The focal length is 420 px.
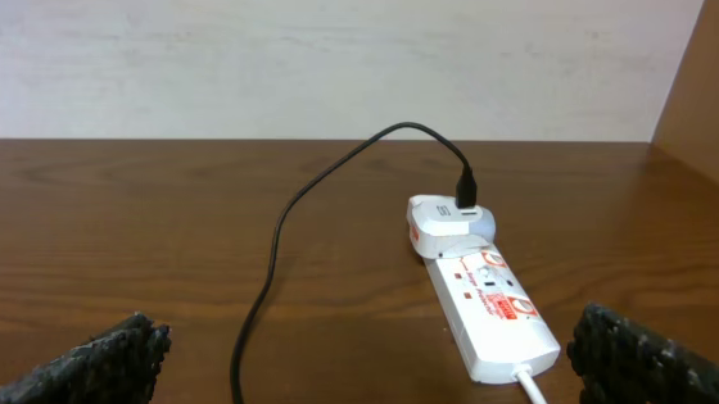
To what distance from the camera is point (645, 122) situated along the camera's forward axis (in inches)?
26.80

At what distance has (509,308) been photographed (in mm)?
312

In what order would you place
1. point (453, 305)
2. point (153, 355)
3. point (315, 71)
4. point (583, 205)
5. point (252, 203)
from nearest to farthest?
1. point (153, 355)
2. point (453, 305)
3. point (252, 203)
4. point (583, 205)
5. point (315, 71)

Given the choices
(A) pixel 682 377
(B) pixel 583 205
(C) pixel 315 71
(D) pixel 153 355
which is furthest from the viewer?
(C) pixel 315 71

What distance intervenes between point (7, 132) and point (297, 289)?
519 mm

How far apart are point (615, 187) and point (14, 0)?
2.594ft

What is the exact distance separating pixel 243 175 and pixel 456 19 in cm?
35.3

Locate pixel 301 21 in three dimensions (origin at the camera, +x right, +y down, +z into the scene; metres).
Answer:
(-0.077, -0.238, 0.543)

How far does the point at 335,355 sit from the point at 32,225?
342 mm

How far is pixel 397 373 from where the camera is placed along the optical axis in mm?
289

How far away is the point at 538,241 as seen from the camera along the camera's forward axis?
435 millimetres

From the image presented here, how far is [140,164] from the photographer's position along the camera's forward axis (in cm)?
53.3

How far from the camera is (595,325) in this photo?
0.087 meters

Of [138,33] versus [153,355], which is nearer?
[153,355]

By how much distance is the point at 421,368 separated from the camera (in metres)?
0.293

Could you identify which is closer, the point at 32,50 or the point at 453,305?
the point at 453,305

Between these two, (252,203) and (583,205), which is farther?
(583,205)

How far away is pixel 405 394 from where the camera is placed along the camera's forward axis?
0.903 feet

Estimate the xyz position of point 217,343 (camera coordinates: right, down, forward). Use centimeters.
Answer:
(-10.4, 10.3, 30.2)

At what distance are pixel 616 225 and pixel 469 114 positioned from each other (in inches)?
10.34

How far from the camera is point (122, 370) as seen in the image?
0.080 m

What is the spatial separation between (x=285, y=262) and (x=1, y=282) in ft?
0.769

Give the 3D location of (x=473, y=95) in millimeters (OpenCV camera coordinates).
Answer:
(170, -160, 624)
